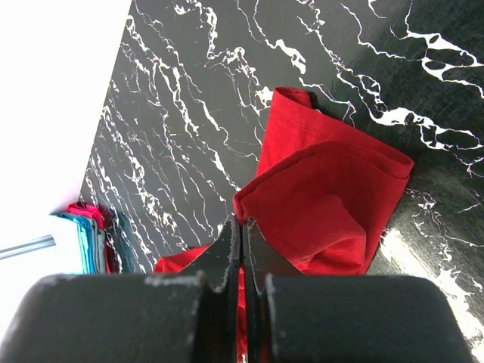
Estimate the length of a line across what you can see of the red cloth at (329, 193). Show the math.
Actual size: about 15.7 cm
Edges: (259, 161), (387, 220)
Size in pixels = sqrt((387 - 259)^2 + (220 - 161)^2) = 141 px
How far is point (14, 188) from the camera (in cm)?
71.5
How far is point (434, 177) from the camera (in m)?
0.244
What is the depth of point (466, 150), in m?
0.226
